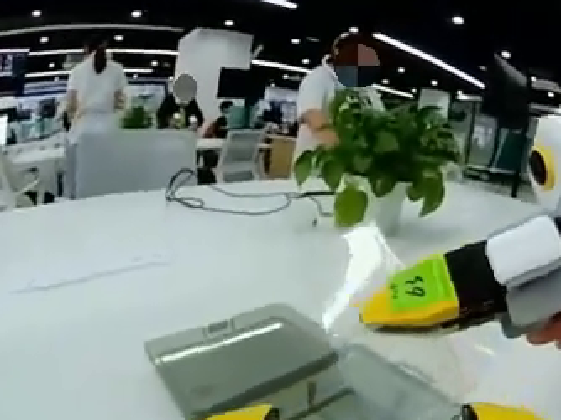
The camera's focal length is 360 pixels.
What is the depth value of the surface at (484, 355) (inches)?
12.6
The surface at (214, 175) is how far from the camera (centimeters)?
308.4
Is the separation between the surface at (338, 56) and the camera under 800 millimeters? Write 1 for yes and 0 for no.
0
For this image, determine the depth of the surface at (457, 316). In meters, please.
0.132
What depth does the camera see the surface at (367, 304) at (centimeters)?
15.2
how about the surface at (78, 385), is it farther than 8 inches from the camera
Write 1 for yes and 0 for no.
1
